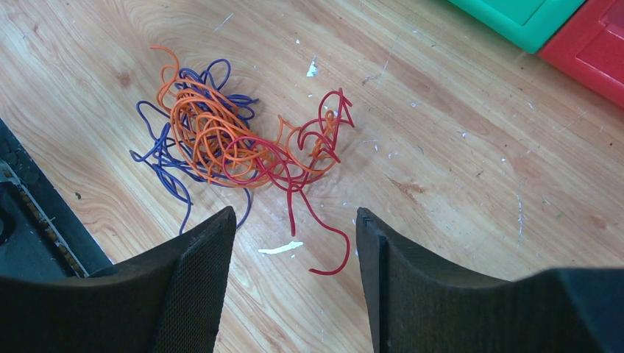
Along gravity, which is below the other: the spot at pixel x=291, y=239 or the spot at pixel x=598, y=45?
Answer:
the spot at pixel x=291, y=239
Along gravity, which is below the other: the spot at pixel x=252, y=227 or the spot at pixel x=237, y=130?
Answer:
the spot at pixel x=252, y=227
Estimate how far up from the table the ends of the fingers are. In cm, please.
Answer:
approx. 8.1 cm
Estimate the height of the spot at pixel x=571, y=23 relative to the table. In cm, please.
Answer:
approx. 4.4 cm
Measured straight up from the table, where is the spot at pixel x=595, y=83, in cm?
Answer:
approx. 2.9 cm
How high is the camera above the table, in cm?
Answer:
approx. 22.6 cm
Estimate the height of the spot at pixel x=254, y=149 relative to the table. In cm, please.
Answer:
approx. 1.8 cm
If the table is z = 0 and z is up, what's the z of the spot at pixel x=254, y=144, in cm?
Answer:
approx. 1.9 cm
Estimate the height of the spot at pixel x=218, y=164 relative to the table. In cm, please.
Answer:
approx. 2.7 cm
